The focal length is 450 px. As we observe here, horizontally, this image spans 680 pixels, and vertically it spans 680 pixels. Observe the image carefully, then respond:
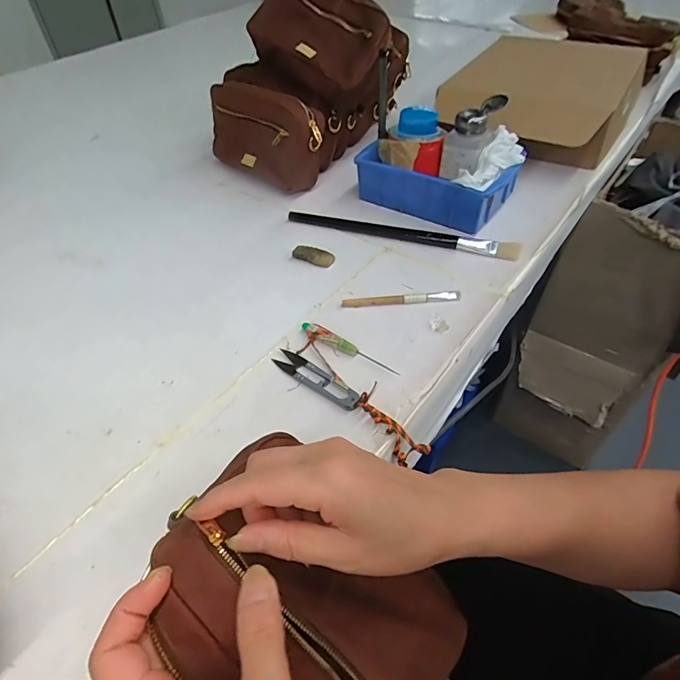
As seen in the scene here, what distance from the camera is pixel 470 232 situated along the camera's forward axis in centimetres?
60.3

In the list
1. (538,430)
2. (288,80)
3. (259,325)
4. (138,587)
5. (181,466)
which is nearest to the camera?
(138,587)

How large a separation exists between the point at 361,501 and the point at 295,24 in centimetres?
72.2

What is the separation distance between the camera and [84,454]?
1.270 ft

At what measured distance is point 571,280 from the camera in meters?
0.86

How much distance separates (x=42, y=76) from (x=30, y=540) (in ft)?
2.47

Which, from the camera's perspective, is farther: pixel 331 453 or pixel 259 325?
pixel 259 325

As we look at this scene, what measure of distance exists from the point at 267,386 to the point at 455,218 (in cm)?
34.1

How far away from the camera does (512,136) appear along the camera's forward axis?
1.937 ft

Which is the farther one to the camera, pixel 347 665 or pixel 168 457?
pixel 168 457

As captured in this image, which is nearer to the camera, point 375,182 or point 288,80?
point 375,182

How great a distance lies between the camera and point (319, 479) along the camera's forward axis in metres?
0.23

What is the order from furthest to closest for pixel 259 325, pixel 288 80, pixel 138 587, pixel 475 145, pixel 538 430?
pixel 538 430
pixel 288 80
pixel 475 145
pixel 259 325
pixel 138 587

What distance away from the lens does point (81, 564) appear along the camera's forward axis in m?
0.33

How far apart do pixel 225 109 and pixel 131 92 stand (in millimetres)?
203

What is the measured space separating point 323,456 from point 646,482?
0.25 metres

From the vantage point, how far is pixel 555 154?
2.279ft

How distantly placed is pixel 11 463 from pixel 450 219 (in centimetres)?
54.7

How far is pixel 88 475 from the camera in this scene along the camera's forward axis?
1.230 feet

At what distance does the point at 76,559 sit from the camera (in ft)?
1.08

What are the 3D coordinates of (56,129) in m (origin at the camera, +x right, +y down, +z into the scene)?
(-0.471, -0.350, 0.752)

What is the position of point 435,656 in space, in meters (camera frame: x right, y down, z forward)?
(0.059, 0.194, 0.277)

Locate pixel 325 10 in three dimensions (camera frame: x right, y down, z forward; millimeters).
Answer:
(-22, -499, 684)
